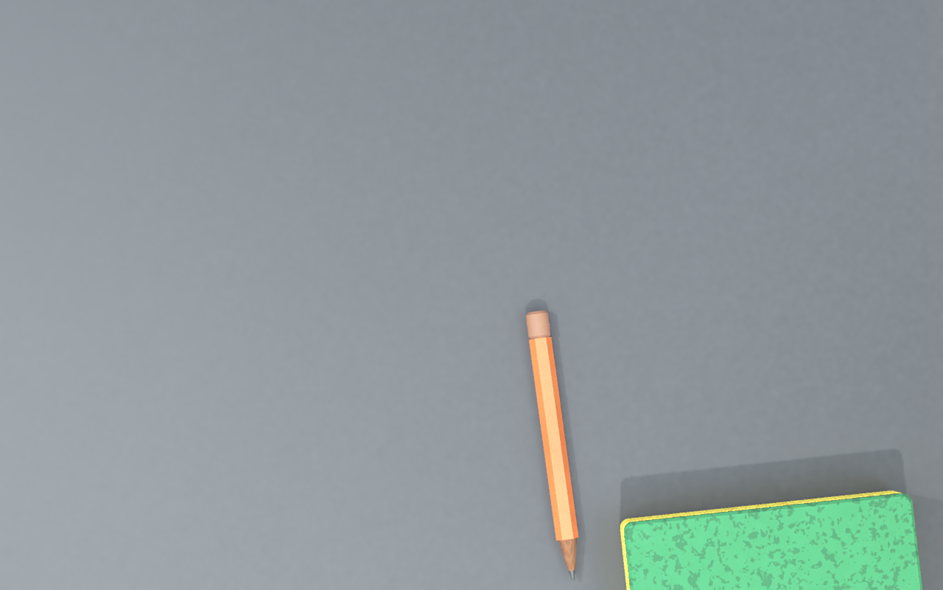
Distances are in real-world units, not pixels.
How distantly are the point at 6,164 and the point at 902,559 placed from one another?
14.04 inches

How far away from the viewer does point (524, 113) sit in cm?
76.5

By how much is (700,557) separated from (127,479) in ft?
0.693

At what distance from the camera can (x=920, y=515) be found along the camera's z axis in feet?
2.486

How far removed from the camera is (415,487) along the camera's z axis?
0.759 meters

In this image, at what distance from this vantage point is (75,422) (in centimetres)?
76.0

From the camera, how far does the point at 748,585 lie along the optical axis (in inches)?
28.85

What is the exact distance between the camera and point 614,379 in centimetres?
76.0

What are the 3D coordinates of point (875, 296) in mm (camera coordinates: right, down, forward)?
(149, 1, 762)

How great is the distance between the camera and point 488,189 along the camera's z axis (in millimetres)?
764

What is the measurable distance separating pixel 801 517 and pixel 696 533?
0.038 m

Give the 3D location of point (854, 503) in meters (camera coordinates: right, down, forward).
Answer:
(0.136, 0.074, 0.734)

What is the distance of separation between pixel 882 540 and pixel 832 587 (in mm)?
24

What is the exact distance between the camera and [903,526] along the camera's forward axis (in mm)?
734

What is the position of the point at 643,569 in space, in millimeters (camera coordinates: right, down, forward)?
(61, 98, 733)

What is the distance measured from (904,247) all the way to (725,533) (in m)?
0.127

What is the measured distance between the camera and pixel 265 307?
762 millimetres

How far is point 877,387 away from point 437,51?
0.205 meters
